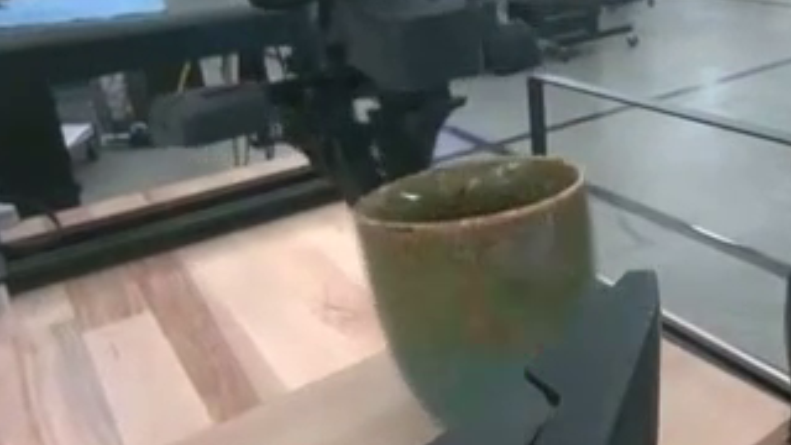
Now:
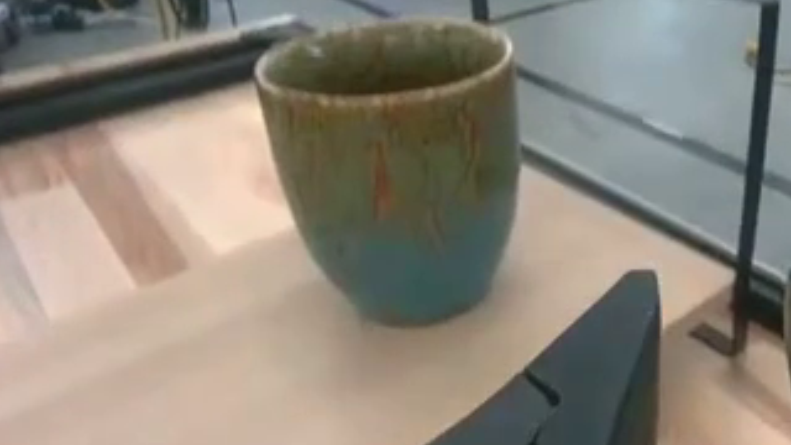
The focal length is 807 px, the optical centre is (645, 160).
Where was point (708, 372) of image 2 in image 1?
out of view
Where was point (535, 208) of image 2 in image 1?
hidden
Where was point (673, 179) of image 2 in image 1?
[724, 286]
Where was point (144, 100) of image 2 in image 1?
[219, 227]
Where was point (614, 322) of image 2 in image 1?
on the gripper
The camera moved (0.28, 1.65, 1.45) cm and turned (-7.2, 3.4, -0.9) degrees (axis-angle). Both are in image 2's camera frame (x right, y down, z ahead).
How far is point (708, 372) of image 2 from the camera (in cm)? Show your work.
Same point in image 1: out of view, so can't triangulate
Depth ≈ 38.8 cm
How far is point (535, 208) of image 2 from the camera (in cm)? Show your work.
Same point in image 1: hidden, so can't triangulate
Depth ≈ 44.7 cm
